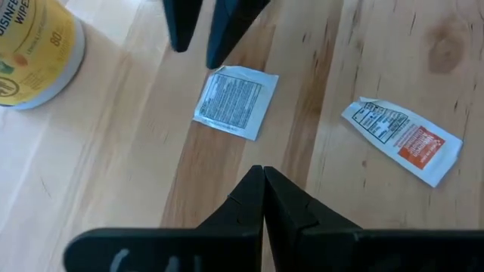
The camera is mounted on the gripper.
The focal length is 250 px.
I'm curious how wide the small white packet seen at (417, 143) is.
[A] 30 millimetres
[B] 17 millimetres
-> [A]
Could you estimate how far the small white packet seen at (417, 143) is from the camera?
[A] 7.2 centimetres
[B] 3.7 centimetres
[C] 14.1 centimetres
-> [C]
